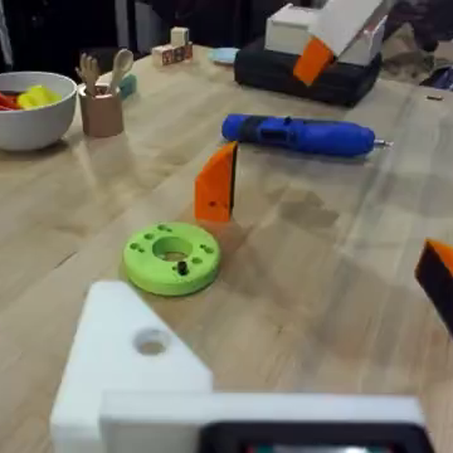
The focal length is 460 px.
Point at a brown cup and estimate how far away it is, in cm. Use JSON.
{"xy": [102, 107], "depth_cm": 63.3}
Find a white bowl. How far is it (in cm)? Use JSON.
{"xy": [15, 130], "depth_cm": 56.2}
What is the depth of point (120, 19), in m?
2.434
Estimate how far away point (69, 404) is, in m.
0.115
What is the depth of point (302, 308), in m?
0.395
